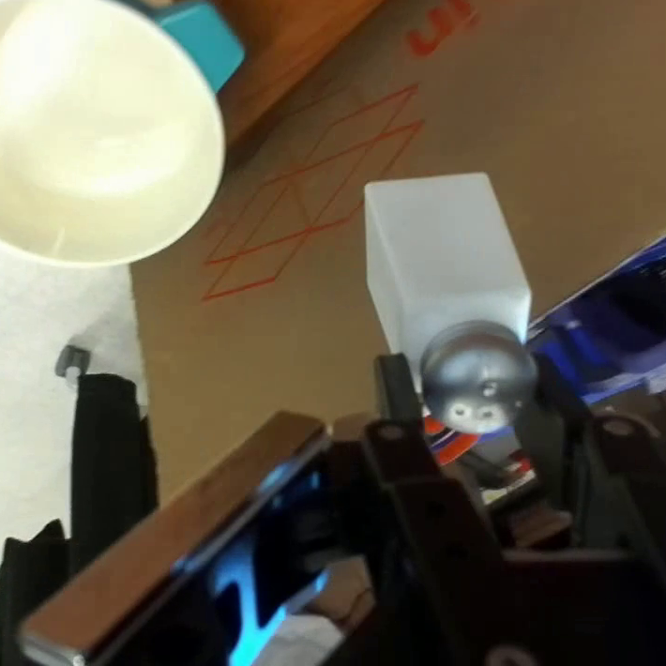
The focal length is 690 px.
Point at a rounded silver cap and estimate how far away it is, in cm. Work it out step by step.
Pixel: (476, 374)
Opposite edges: (420, 378), (537, 378)
Size in pixels = 537 - 420 = 117 px
Physical size ≈ 2.5 cm
Distance = focal length · physical size / size in pixels = 690 · 2.5 / 117 = 14.7 cm
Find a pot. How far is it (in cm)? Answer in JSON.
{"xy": [68, 131], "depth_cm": 33.7}
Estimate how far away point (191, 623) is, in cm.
8.5
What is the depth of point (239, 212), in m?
0.382
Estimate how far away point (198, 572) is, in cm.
9.1
